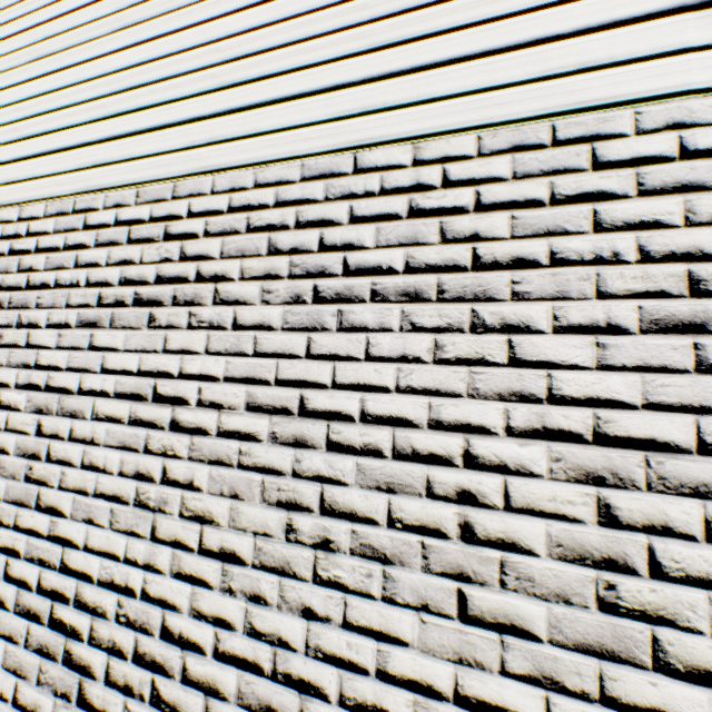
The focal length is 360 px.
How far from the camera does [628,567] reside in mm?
1020

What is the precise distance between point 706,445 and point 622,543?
368 millimetres

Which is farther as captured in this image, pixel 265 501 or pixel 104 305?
pixel 104 305

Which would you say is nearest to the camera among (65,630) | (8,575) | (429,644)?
(429,644)

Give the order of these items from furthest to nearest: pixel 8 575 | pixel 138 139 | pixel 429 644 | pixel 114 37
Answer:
pixel 114 37 → pixel 138 139 → pixel 8 575 → pixel 429 644

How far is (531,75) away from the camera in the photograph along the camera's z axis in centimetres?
138

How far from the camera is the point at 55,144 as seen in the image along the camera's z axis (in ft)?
7.63

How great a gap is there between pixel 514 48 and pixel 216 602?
2494mm

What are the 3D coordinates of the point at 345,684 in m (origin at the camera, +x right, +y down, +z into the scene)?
(-0.04, 1.10, 1.20)

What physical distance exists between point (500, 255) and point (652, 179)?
1.72 feet

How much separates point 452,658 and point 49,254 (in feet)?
9.29

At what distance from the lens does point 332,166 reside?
1.60 meters

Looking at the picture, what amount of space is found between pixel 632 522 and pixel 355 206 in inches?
57.8

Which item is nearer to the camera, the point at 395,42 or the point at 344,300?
the point at 344,300

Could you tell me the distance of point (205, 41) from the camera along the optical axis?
6.68ft

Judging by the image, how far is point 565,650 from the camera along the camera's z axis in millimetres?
1029

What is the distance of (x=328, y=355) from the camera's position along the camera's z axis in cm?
144

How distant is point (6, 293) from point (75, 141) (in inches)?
41.1

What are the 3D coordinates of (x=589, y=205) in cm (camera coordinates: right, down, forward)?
(81, -52, 123)

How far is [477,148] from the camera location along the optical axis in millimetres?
1396

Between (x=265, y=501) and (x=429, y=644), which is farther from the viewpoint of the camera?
(x=265, y=501)

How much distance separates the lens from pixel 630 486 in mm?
1052

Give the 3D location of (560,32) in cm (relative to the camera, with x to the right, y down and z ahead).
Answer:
(79, -125, 138)
